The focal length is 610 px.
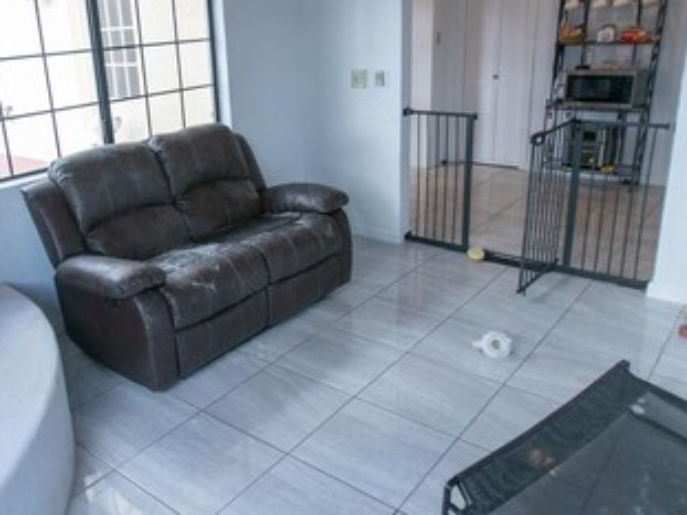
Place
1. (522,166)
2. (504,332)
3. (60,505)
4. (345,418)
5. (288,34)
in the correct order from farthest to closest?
(522,166), (288,34), (504,332), (345,418), (60,505)

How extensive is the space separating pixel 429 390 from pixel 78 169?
6.84 ft

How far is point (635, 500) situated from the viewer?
6.68ft

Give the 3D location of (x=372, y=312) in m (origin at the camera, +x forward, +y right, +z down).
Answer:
(3.71, 0.14, 0.32)

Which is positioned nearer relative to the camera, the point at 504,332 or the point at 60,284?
the point at 60,284

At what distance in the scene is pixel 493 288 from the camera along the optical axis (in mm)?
4033

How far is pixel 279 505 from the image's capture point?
2253 mm

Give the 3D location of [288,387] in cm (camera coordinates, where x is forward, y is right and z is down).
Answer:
(295, -28, 61)

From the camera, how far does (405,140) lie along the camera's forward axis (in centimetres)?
456

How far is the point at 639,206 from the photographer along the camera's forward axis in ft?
18.2

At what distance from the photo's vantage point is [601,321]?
362 cm

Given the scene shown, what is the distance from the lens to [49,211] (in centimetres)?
290

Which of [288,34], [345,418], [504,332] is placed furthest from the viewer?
[288,34]

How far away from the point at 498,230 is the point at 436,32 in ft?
8.08

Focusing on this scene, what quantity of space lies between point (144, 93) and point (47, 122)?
73 centimetres

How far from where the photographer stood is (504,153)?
6691 mm

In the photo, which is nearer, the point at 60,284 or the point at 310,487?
the point at 310,487

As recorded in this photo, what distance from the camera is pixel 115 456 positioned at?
2.46 metres

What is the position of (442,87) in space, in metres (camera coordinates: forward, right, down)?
(6.64, 1.00, -1.81)

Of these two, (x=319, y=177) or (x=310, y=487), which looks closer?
(x=310, y=487)

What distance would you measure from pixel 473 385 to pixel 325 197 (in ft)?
4.63

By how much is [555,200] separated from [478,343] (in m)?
1.79

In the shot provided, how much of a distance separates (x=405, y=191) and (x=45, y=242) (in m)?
2.70
